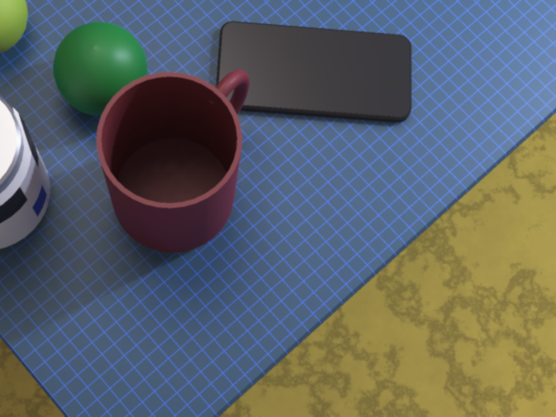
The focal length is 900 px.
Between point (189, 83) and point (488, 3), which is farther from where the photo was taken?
point (488, 3)

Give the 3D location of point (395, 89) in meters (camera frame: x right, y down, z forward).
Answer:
(0.089, -0.090, 0.684)

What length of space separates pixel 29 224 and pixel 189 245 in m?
0.111

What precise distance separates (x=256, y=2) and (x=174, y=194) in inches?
6.74

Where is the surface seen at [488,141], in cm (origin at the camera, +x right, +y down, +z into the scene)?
(16.0, -5.1, 68.8)

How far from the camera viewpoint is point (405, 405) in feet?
4.240

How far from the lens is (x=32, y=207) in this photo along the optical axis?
60.0cm

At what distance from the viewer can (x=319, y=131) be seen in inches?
26.67

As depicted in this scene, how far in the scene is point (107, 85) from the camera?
612mm

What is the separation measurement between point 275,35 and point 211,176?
123 mm

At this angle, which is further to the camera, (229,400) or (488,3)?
(488,3)

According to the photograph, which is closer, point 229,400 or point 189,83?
point 189,83

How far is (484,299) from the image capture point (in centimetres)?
134.9

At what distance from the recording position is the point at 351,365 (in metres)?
1.302

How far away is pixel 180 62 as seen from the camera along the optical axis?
683 millimetres

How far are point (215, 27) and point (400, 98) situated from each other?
5.97 inches

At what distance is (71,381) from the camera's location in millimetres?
608
